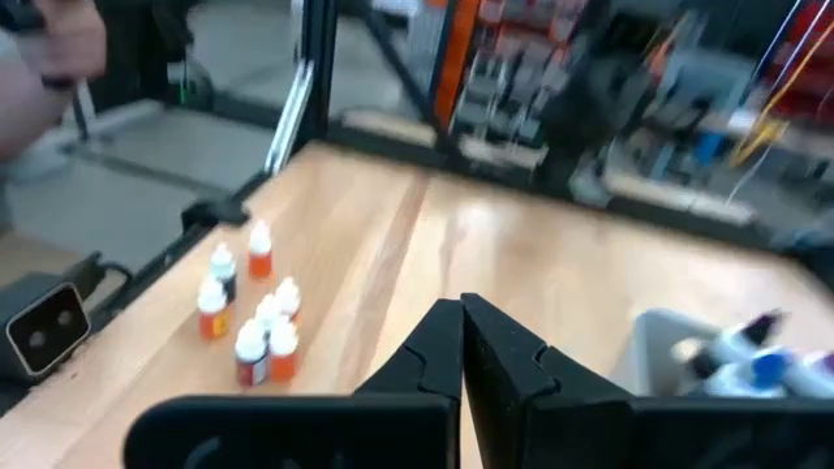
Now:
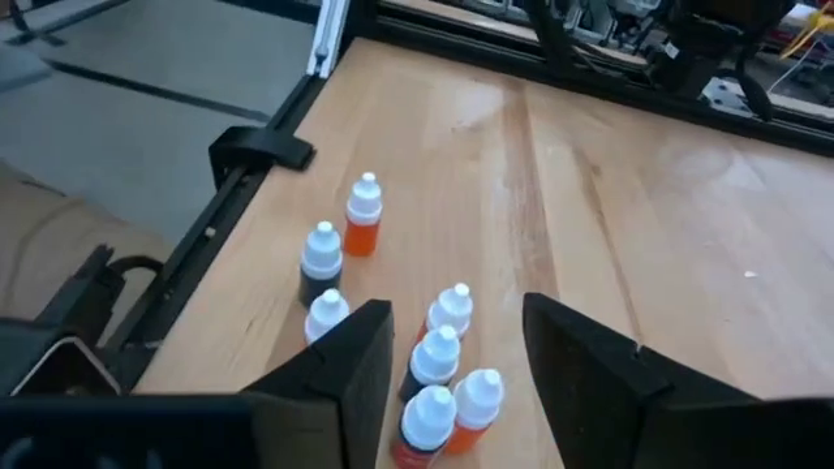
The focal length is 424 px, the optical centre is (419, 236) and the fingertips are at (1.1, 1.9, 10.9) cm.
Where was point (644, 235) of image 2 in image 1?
[476, 278]
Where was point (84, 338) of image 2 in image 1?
[78, 287]
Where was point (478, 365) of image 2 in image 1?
[313, 341]
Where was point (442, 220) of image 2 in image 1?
[325, 260]
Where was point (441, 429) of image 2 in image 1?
[257, 349]
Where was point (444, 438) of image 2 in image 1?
[259, 355]
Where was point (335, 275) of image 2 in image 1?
[228, 281]
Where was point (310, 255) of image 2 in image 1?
[213, 268]
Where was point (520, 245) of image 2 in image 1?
[374, 278]
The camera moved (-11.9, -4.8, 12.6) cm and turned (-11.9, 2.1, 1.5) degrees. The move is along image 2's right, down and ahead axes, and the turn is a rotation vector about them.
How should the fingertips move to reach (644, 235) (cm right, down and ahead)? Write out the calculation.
Match in image 1: (476, 278)
Lens distortion: small
With the camera's turn undone = (476, 278) rotated by (11.9, -2.1, -1.5) degrees = (460, 188)
Parallax in x = 460 - 644 = -184 px
Pixels from centre = 460 - 419 = 41 px
Depth = (focal length * move right - pixels from centre * move ahead) / parallax = (424 * (-11.9) - 41 * 12.6) / (-184) = (-5045.6 - 516.6) / (-184) = -5562.2 / (-184) = 30.2 cm
Right of the camera = (x - centre x) * depth / focal length = (644 - 419) * 30.2 / 424 = 16.0 cm
Down from the camera = (y - centre y) * depth / focal length = (235 - 236) * 30.2 / 424 = -0.1 cm
Offset = (right, down, depth) - fingertips = (16.0, -0.1, 30.2) - (1.1, 1.9, 10.9) = (14.9, -2.0, 19.3) cm
Would closing now pinch that exact spot? no
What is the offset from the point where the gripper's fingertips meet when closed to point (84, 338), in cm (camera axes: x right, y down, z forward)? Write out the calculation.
Match in image 1: (78, 287)
Lens distortion: small
With the camera's turn undone = (78, 287) rotated by (11.9, -2.1, -1.5) degrees = (54, 208)
Parallax in y = 208 - 338 = -130 px
Pixels from centre = 208 - 236 = -28 px
Depth = (focal length * move down - pixels from centre * move ahead) / parallax = (424 * (-4.8) - (-28) * 12.6) / (-130) = (-2035.2 - (-352.8)) / (-130) = -1682.4 / (-130) = 12.9 cm
Right of the camera = (x - centre x) * depth / focal length = (84 - 419) * 12.9 / 424 = -10.2 cm
Down from the camera = (y - centre y) * depth / focal length = (338 - 236) * 12.9 / 424 = 3.1 cm
Offset = (right, down, depth) - fingertips = (-10.2, 3.1, 12.9) - (1.1, 1.9, 10.9) = (-11.3, 1.2, 2.0) cm
Would closing now pinch that exact spot? no
